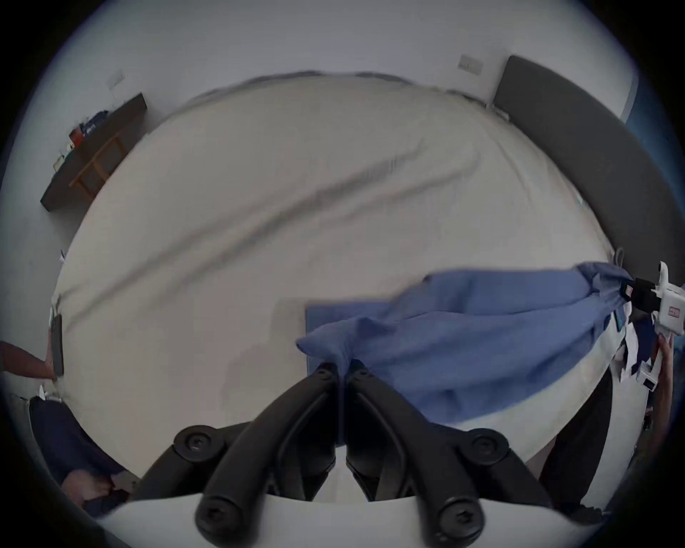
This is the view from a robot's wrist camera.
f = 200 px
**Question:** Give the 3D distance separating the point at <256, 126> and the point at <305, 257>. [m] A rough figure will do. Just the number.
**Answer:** 0.41

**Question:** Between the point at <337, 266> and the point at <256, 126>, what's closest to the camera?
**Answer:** point at <337, 266>

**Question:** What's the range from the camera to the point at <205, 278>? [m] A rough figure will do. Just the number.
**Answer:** 0.20

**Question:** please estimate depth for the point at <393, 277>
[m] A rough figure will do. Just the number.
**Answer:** 0.21

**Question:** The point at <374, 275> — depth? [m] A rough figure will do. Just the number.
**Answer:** 0.21

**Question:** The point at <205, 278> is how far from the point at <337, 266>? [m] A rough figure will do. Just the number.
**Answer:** 0.15

